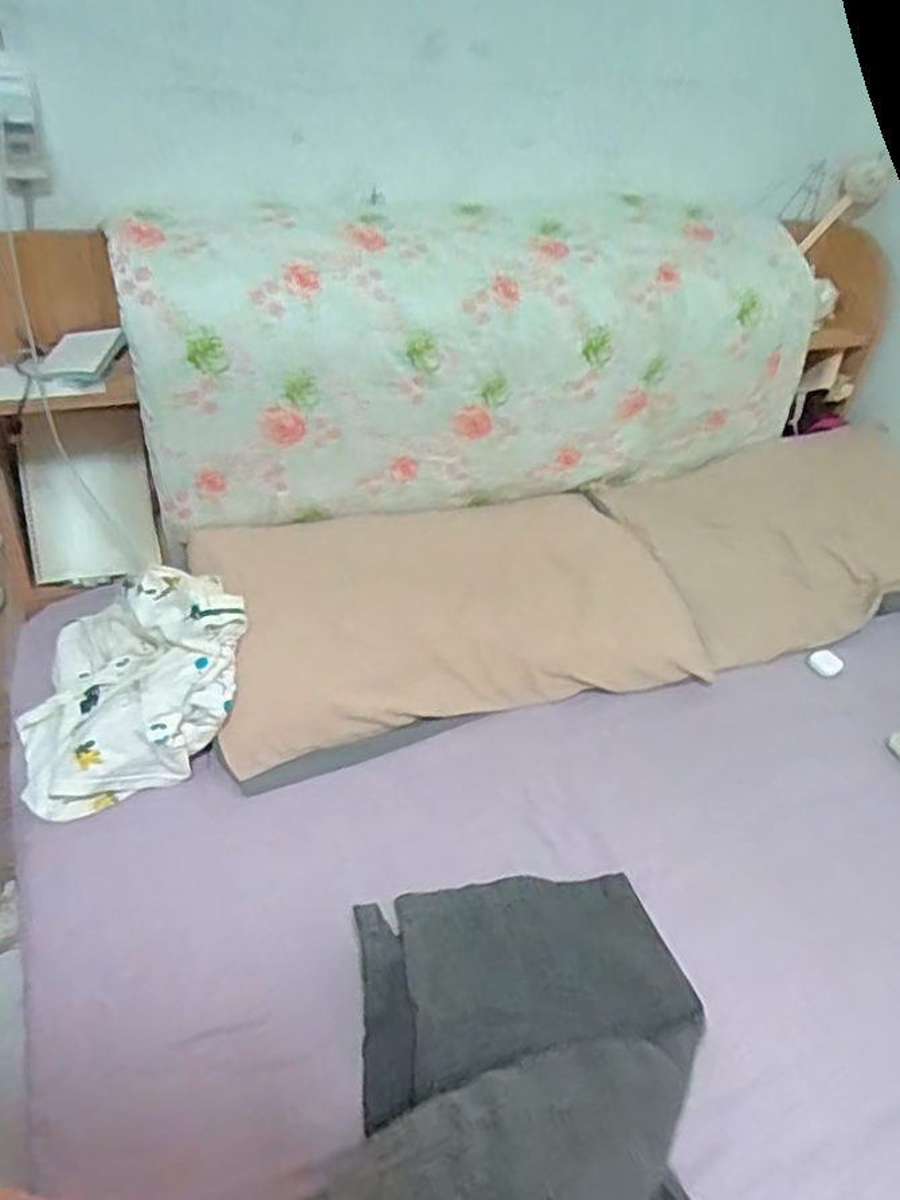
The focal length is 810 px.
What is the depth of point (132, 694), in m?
0.948
